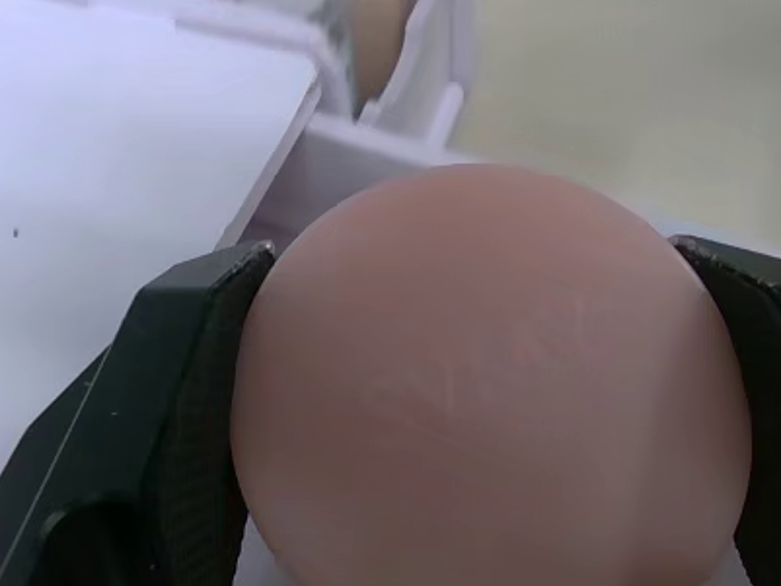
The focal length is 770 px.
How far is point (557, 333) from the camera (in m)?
0.07
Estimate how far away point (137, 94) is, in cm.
15.1
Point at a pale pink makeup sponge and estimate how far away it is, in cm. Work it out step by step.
Location: (491, 425)
Opposite edges: (234, 419), (746, 419)
Span in pixels = 746 - 234 = 512 px
Physical span ≈ 5.1 cm
Distance = focal length · physical span / span in pixels = 770 · 5.1 / 512 = 7.7 cm
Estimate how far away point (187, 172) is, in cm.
13.7
